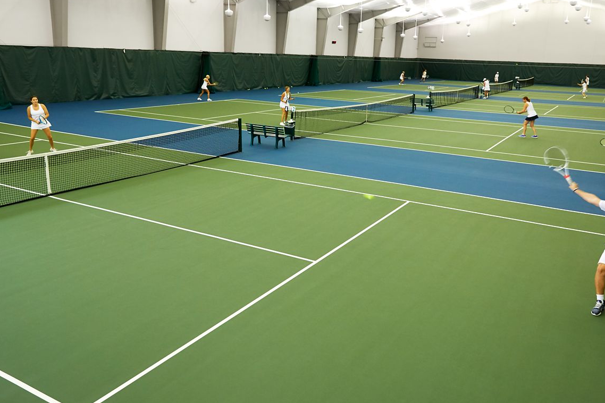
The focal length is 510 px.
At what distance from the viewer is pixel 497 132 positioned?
64.2 feet

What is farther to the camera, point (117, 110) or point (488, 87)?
point (488, 87)

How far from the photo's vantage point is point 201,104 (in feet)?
87.9

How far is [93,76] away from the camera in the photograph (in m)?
26.8

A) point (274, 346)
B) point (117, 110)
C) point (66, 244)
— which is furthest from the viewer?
point (117, 110)

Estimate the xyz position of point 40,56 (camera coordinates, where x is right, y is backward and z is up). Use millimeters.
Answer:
(-12237, -24238, 6789)

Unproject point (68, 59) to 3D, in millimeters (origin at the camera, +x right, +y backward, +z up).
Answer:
(-11538, -25537, 7040)

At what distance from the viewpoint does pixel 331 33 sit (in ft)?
157

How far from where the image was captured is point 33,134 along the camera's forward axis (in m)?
13.2

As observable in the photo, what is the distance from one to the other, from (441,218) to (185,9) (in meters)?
28.0

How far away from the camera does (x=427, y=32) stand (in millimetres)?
62750

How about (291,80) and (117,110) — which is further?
(291,80)

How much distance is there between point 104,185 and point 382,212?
5921mm

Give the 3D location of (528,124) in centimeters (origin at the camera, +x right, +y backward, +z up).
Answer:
(978, -2147, 335)

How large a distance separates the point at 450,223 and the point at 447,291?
2.73 m

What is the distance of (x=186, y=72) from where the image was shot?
1254 inches

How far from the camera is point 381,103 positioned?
22.8 metres

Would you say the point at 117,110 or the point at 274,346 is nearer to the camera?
the point at 274,346

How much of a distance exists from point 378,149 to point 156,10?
20.9 meters

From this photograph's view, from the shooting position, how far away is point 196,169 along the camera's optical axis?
1260 centimetres

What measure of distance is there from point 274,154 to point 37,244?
7.68 m

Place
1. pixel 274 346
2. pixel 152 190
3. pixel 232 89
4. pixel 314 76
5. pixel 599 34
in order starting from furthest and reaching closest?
pixel 599 34, pixel 314 76, pixel 232 89, pixel 152 190, pixel 274 346

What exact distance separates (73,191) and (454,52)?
57941 millimetres
